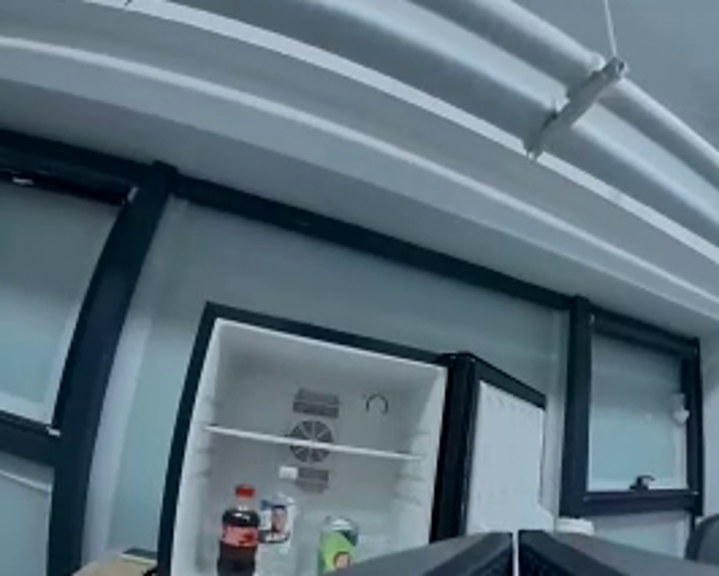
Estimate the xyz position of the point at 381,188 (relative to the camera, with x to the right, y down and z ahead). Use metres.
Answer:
(0.057, -0.296, 1.233)

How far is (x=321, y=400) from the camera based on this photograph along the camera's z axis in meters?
0.820

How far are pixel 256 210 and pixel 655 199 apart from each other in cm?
137.9

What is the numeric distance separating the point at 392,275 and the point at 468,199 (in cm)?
40.2

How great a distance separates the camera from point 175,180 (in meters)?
1.394

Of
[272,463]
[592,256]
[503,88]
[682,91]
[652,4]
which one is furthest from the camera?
[682,91]

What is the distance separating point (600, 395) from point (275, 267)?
1.425 metres

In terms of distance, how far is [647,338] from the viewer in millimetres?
1604

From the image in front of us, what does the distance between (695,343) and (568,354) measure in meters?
0.941

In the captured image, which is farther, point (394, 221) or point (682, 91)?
point (682, 91)

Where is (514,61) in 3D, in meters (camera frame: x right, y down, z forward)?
(0.393, -0.652, 1.021)

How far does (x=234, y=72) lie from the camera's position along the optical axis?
1.227 m

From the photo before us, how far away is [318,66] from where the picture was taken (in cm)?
115.2

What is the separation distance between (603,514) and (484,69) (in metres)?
1.691

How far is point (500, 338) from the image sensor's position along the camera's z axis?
1.519 metres

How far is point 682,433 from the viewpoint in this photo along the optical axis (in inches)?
61.14

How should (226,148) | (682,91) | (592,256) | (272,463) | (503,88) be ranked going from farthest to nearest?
(682,91) → (592,256) → (226,148) → (503,88) → (272,463)

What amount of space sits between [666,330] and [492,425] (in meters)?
1.642

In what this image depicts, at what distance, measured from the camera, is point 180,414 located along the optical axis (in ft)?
1.901

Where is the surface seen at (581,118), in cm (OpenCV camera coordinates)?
(62.7, -52.8, 105.0)

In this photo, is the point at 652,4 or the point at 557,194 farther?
the point at 652,4

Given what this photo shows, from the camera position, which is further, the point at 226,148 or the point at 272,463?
the point at 226,148

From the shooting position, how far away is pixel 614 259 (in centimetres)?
138.1
